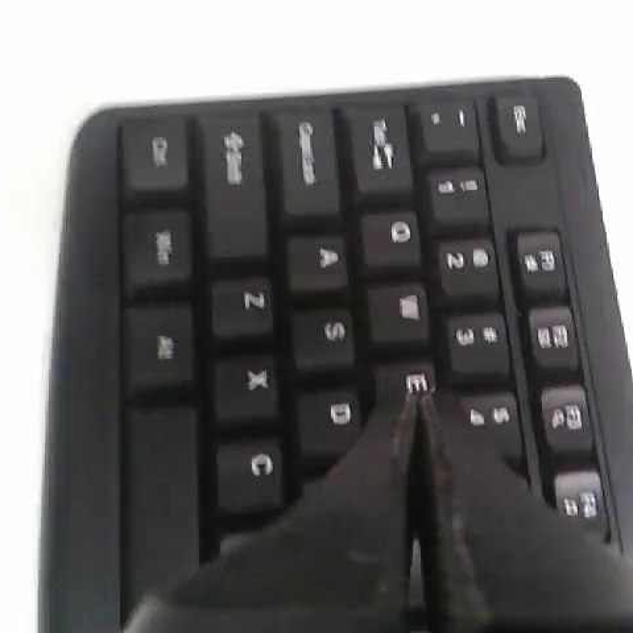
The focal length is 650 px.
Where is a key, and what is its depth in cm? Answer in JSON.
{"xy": [156, 238], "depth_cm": 16.0}
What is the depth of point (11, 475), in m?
0.161
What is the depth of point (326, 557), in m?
0.064
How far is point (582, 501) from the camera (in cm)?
15.0
